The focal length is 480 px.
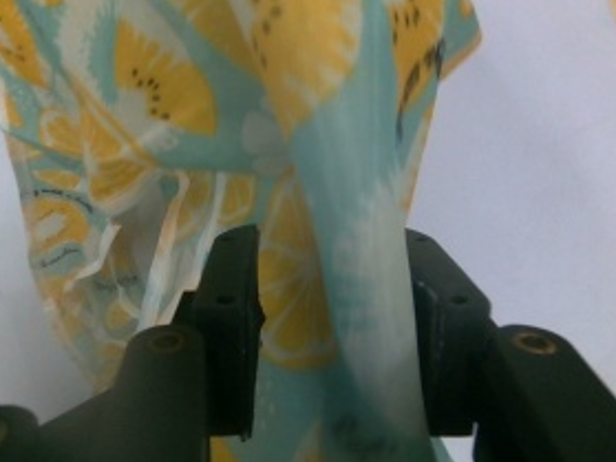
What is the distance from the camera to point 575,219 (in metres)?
0.35

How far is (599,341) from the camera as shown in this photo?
1.180 ft

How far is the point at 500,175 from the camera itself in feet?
1.13

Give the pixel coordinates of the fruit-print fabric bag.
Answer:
(330,138)

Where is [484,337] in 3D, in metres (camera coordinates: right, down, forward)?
(0.028, 0.017, 0.077)

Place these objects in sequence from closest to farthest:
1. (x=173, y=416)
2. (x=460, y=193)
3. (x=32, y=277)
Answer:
(x=173, y=416)
(x=32, y=277)
(x=460, y=193)

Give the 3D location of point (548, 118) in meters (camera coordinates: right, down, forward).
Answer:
(0.169, -0.079, 0.349)

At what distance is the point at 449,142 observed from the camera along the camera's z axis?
0.34m

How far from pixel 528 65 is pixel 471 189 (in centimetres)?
9.5

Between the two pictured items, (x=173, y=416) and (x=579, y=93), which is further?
(x=579, y=93)

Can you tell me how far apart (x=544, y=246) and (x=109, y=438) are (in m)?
0.35

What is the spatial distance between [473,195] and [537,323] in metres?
0.10

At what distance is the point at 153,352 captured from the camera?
6.8 centimetres

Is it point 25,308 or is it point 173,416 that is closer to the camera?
point 173,416

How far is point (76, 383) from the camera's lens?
0.31 m

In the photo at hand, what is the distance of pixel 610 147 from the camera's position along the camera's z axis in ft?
1.17

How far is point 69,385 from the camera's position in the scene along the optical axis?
311mm

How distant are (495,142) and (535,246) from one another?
7.9 cm
